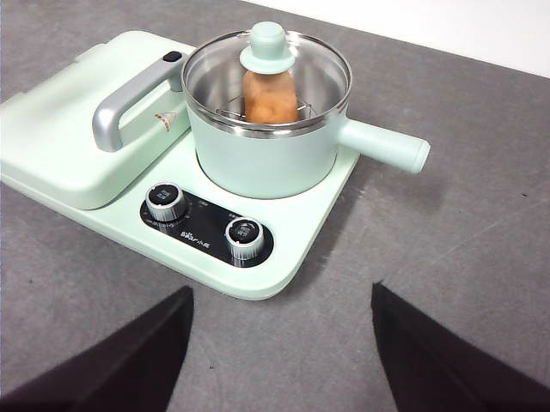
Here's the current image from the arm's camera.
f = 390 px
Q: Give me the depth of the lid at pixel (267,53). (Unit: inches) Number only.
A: 13.0
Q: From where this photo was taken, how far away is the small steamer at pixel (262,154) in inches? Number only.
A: 13.3
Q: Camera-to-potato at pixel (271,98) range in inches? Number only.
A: 13.9
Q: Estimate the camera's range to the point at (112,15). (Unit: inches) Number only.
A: 28.4
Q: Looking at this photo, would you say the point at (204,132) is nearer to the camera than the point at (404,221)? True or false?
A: True
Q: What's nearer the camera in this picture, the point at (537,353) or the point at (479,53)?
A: point at (537,353)
